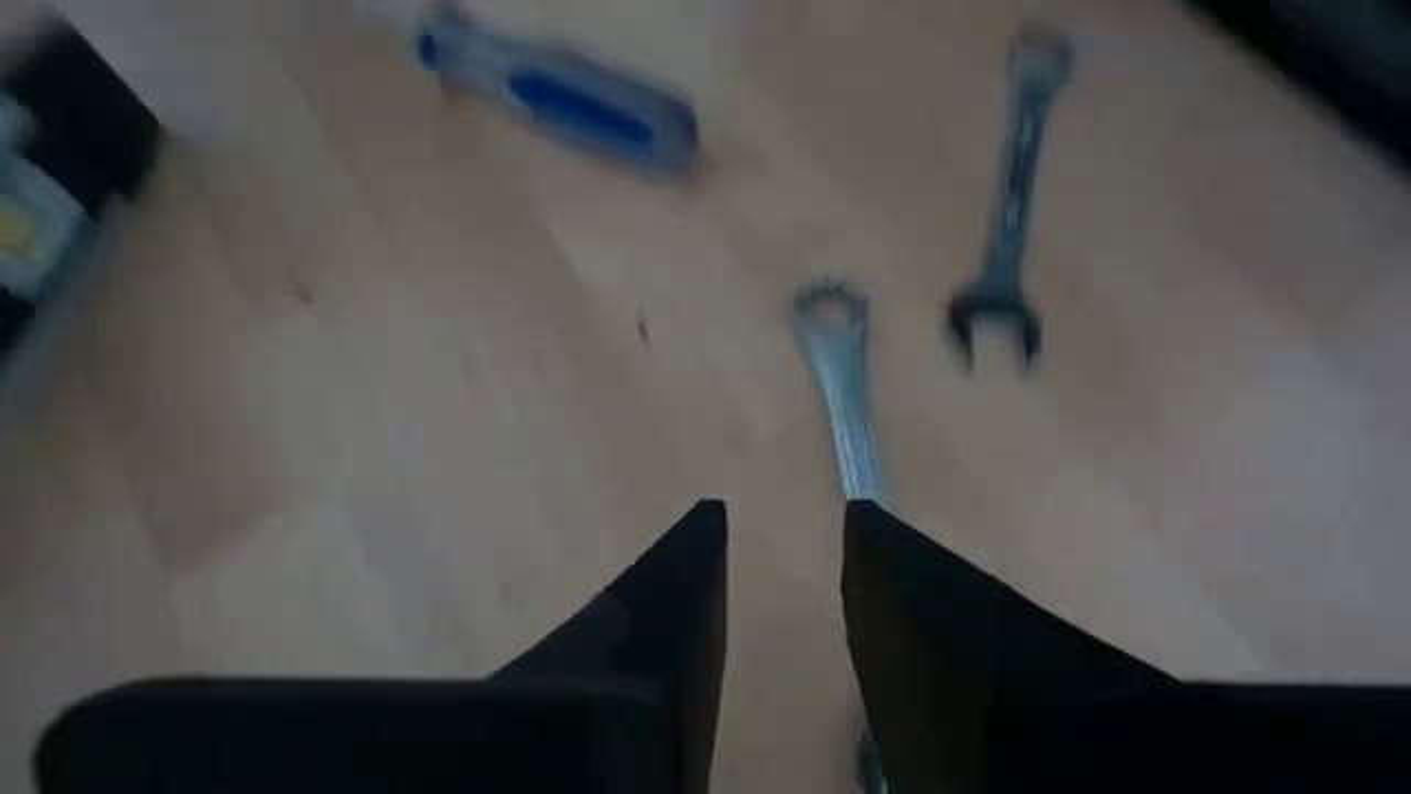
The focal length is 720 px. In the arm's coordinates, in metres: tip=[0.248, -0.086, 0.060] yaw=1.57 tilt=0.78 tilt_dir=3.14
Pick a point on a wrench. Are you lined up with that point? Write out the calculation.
Wrench: pixel (1041, 51)
Going straight down, the gripper lands at: (754, 600)
Error right in the image ~ 0.106 m
Error up in the image ~ 0.191 m
Image right, in the arm's axes = (cos(yaw), sin(yaw)) = (cos(1.57), sin(1.57)) = (0.001, 1.000)
Image up, in the arm's axes = (-sin(yaw), cos(yaw)) = (-1.000, 0.001)
Move = error right * image right + error up * image up = 0.106 * (0.001, 1.000) + 0.191 * (-1.000, 0.001) = (-0.191, 0.106) m
Target = tip + move = (0.248, -0.086) + (-0.191, 0.106) = (0.057, 0.020) m
Length of the move = sqrt((-0.191)**2 + 0.106**2) = 0.218 m
Lined up (within 0.02 m)? 0.218 >= 0.02, so no
